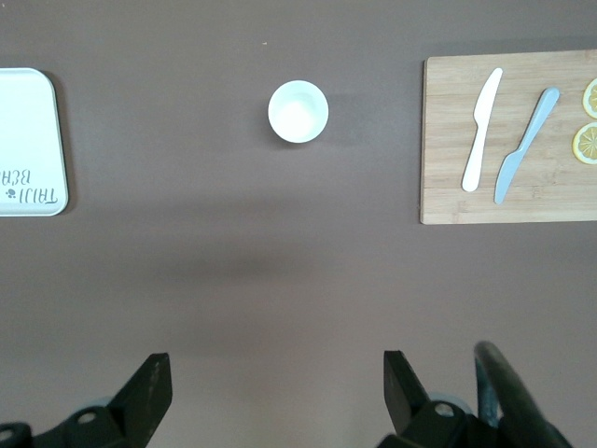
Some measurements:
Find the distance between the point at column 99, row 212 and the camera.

About 573 millimeters

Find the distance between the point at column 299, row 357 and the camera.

About 606 millimeters

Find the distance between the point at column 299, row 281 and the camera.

About 582 millimeters

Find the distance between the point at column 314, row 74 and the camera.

About 523 millimeters

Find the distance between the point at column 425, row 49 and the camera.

About 511 millimeters

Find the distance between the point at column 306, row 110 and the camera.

About 475 millimeters

